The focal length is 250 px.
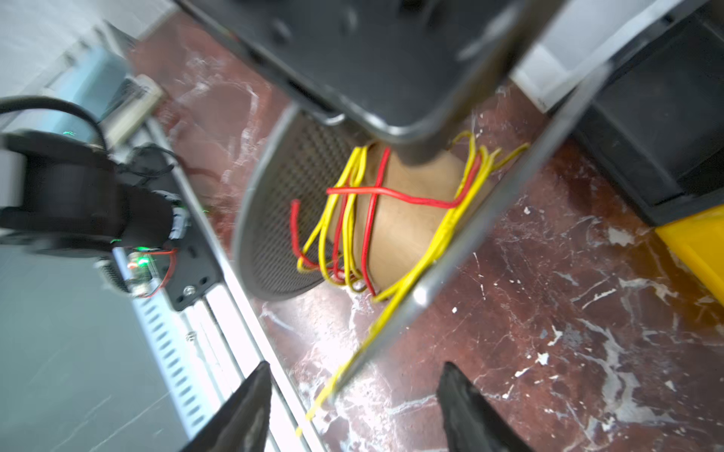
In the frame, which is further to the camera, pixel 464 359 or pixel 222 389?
pixel 222 389

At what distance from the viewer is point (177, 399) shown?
0.949ft

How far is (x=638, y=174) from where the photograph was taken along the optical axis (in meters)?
0.202

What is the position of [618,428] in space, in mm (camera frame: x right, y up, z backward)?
(225, -159, -215)

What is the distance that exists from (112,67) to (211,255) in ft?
0.768

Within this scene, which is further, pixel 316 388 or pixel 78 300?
pixel 78 300

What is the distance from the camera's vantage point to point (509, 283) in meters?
0.243

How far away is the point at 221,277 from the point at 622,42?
0.404m

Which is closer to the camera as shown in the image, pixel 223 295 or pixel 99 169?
pixel 99 169

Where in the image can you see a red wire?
(390, 192)

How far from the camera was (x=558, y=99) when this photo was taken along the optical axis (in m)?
0.218

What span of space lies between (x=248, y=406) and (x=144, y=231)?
0.898 ft

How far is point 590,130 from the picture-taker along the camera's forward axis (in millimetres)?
212

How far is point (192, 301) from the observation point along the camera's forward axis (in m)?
0.296

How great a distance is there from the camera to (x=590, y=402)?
0.221 metres

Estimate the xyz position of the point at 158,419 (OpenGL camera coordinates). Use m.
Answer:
(-0.222, -0.206, -0.291)

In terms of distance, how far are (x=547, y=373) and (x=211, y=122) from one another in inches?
17.66

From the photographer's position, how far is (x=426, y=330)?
0.252m

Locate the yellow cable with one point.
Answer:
(431, 251)
